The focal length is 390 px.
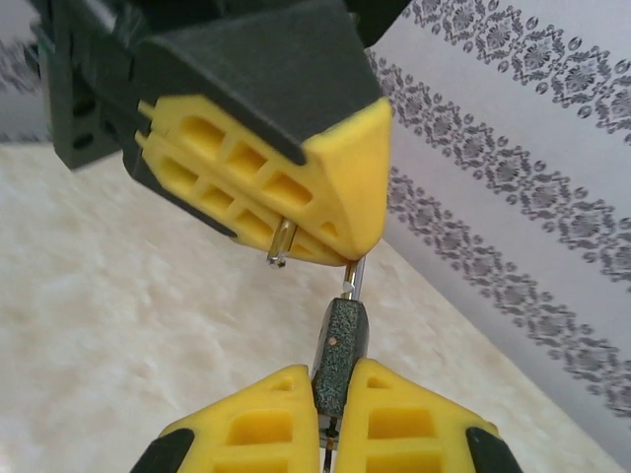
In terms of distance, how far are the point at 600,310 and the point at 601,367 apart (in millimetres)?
75

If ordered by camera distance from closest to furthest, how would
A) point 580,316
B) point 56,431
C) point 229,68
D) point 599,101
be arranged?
1. point 229,68
2. point 56,431
3. point 599,101
4. point 580,316

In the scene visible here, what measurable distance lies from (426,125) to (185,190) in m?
0.57

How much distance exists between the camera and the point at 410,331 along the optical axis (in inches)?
20.41

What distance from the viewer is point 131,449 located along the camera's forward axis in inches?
11.40

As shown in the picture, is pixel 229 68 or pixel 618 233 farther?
pixel 618 233

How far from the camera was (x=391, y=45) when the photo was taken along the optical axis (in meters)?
0.62

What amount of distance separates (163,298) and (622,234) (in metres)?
0.54

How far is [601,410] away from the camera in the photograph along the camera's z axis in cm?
50.4

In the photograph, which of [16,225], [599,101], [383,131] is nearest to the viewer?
[383,131]

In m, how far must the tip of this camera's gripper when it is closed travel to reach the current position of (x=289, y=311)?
0.37

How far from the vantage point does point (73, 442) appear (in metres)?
0.28

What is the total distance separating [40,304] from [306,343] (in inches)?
10.21

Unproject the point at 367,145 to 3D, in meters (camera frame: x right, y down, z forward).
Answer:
(0.012, -0.022, 0.092)

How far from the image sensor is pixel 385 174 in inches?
4.02

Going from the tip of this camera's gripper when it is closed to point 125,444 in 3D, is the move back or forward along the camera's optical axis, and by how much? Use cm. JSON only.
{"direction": "forward", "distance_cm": 19.7}

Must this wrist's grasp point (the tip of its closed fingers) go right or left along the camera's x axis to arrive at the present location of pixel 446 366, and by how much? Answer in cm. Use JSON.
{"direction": "right", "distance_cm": 16.6}

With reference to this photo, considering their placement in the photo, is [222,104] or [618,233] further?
[618,233]

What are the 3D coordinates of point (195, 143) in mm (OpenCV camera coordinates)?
(-28, -22, 89)

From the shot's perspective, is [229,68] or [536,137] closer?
[229,68]

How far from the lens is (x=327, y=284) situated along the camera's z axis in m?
0.52

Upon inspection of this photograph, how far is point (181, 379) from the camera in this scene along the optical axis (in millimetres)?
346

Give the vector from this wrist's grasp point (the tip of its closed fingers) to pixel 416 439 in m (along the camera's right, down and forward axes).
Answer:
(0.015, -0.004, -0.033)

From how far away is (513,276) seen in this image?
0.56 m

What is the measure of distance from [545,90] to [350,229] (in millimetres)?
524

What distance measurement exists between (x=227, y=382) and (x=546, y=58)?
536mm

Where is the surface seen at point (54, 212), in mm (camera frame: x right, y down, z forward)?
(-295, -32, 434)
